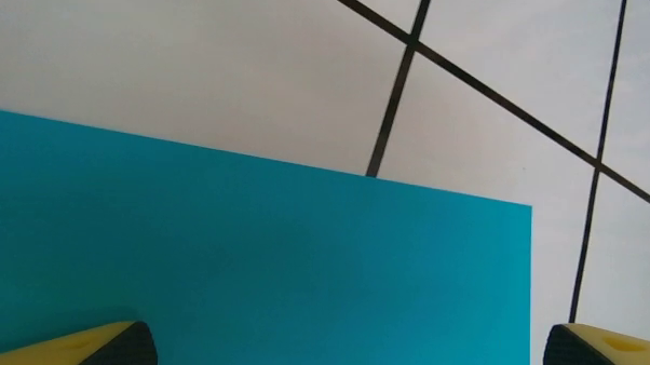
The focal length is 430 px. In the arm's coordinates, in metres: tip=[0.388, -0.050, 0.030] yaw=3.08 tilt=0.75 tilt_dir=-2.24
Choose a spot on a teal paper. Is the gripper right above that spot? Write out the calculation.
Teal paper: at (322, 306)
Spot straight below the gripper: (308, 325)
Gap right in the picture ≈ 0.005 m
Gap up in the picture ≈ 0.005 m
Picture right, in the arm's axes = (cos(yaw), sin(yaw)) = (cos(3.08), sin(3.08)) = (-0.998, 0.062)
Picture up, in the arm's axes = (-sin(yaw), cos(yaw)) = (-0.062, -0.998)
Move = gap right × picture right + gap up × picture up = 0.005 × (-0.998, 0.062) + 0.005 × (-0.062, -0.998) = (-0.005, -0.005) m
New position = tip + move = (0.388, -0.050) + (-0.005, -0.005) = (0.383, -0.055) m
Length of the move = √((-0.005)² + (-0.005)²) = 0.007 m
Lined up (within 0.02 m)? 0.007 < 0.02, so yes
